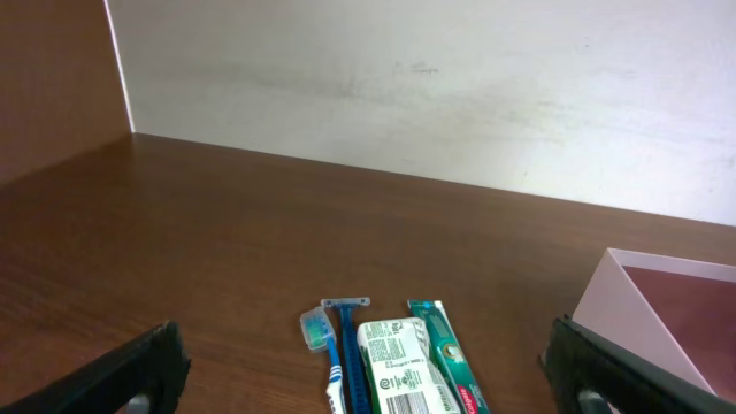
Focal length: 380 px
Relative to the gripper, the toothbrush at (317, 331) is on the left.
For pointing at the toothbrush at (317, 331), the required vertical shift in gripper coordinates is down.
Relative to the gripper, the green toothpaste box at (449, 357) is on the right.
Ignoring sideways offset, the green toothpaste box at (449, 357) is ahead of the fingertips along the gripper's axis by 14.1 centimeters.
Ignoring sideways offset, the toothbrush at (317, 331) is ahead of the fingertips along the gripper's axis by 16.4 centimeters.
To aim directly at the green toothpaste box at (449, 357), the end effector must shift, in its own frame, down.
